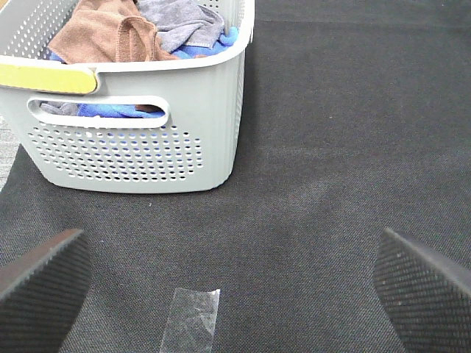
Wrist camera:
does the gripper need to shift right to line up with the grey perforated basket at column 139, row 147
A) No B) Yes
A
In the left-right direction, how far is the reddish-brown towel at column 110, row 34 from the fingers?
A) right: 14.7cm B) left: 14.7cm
B
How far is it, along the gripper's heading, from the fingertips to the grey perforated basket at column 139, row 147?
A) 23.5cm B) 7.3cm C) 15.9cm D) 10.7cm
A
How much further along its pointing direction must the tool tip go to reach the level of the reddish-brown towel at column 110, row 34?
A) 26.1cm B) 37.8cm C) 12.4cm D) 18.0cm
B
